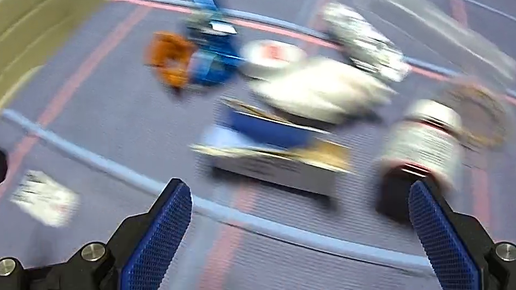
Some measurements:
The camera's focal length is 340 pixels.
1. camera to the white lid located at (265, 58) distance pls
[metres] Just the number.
0.238
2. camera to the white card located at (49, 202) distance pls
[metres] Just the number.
0.158
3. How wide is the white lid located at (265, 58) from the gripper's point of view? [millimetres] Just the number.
43
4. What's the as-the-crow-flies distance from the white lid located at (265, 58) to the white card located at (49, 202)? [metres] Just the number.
0.178
